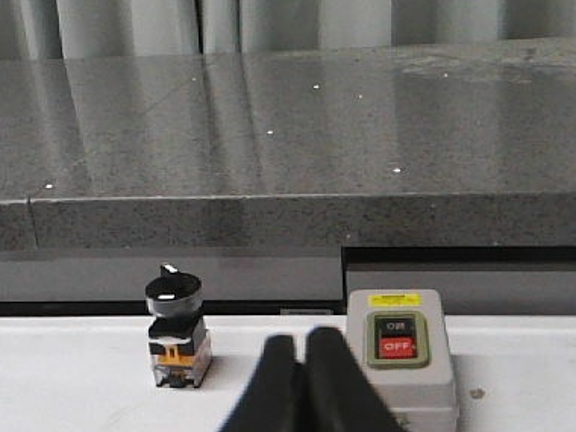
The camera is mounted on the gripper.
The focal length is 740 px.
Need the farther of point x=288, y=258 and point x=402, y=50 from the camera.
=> point x=402, y=50
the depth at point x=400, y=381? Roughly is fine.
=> around 38 cm
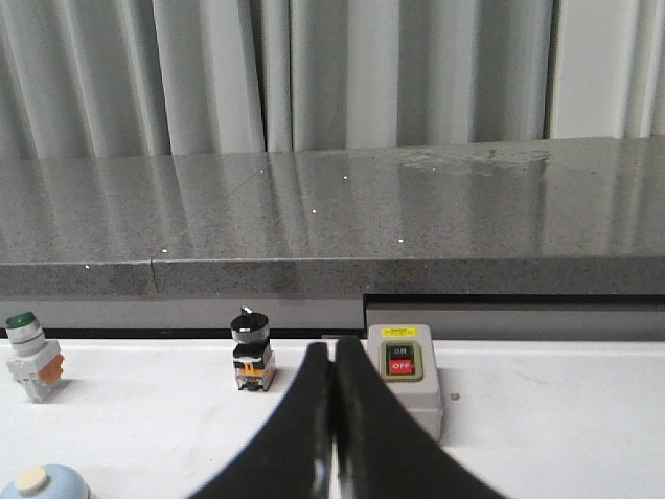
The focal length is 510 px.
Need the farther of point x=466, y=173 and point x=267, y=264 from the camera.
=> point x=466, y=173
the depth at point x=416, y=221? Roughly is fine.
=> around 62 cm
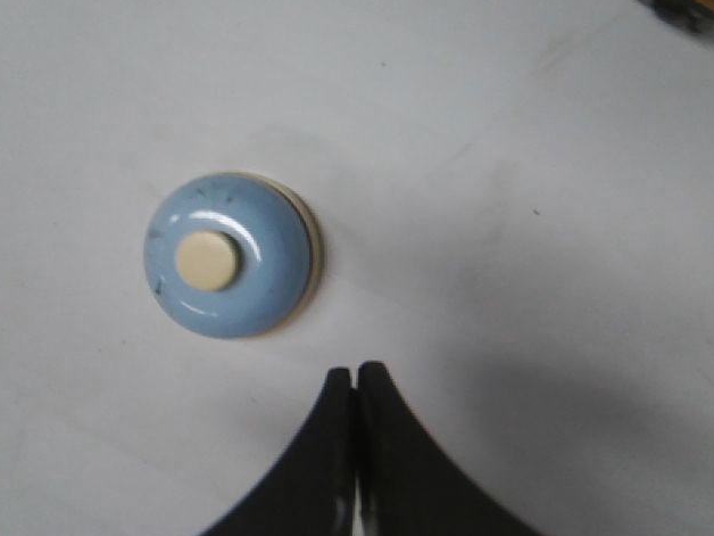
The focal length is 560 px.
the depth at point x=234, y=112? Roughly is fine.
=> around 22 cm
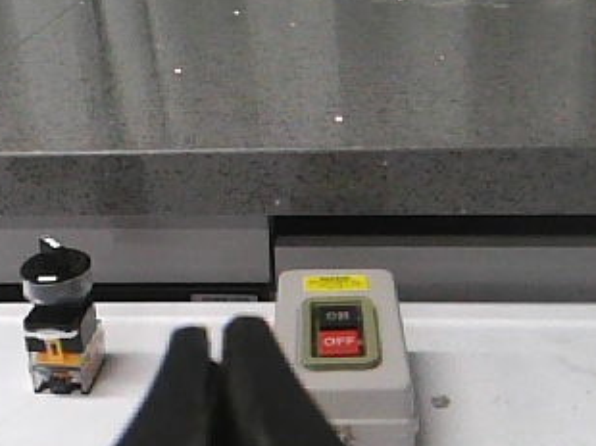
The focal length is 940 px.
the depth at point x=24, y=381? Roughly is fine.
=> around 49 cm
